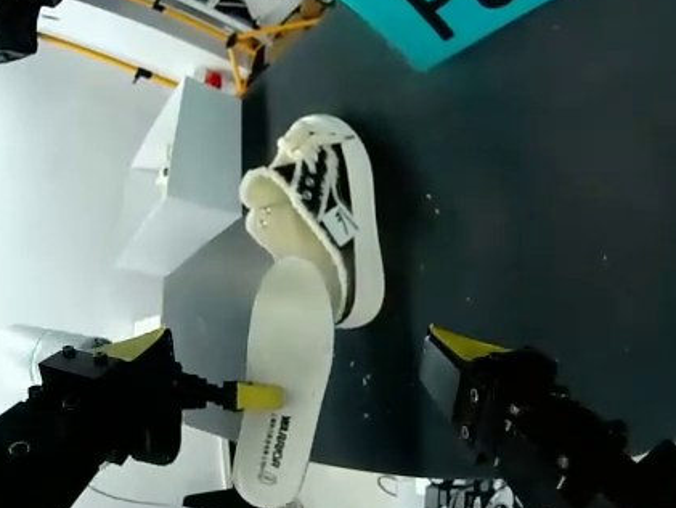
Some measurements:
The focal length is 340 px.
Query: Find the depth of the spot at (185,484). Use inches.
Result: The depth is 52.3in.
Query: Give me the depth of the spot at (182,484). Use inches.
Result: The spot at (182,484) sits about 51.7in away.
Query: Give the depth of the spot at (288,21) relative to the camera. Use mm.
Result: I'd say 2028mm.
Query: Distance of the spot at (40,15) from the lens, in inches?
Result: I'd say 37.1in.
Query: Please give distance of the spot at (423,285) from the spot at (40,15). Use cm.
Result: Somewhere around 221.7cm.
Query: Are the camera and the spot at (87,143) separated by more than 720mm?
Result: yes
